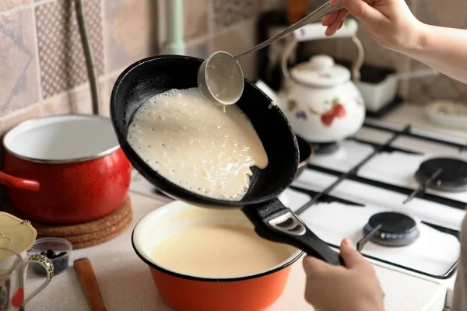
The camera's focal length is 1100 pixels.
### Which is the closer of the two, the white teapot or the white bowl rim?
The white bowl rim.

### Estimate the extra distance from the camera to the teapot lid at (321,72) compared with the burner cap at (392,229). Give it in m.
About 0.32 meters.

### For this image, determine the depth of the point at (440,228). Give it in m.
About 1.73 meters.

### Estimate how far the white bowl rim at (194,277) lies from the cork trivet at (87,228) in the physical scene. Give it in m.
About 0.27 meters.

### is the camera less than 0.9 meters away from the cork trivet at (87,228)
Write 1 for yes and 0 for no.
0

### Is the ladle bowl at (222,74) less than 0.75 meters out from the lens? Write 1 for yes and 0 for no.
0

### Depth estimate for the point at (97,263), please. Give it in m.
About 1.62 meters.

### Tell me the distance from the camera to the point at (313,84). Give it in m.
About 1.98 meters.

